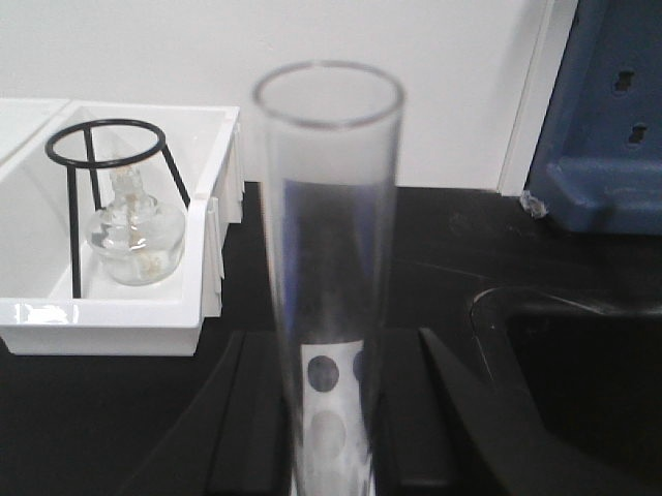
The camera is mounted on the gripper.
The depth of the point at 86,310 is 0.325 metres.
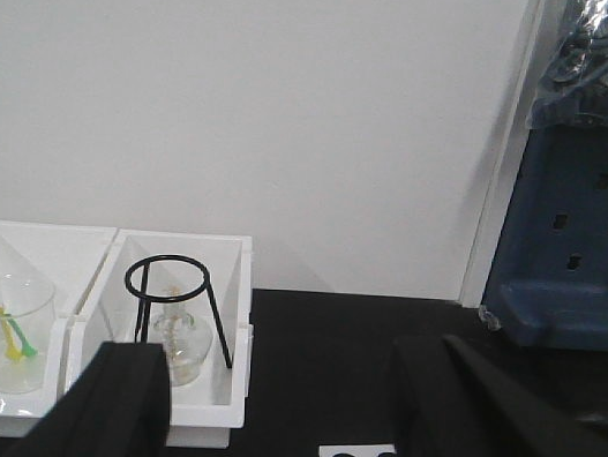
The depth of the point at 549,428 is 0.082 metres.
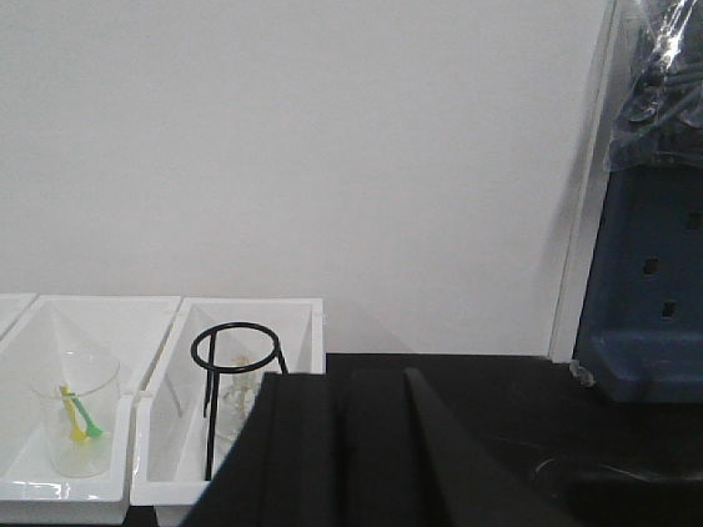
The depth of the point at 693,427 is 0.688 metres.
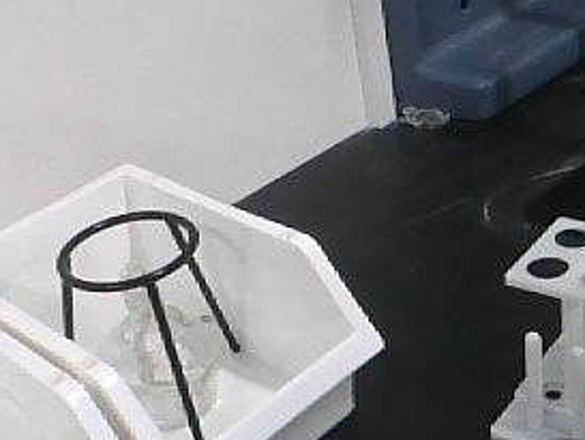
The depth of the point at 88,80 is 0.787 metres.
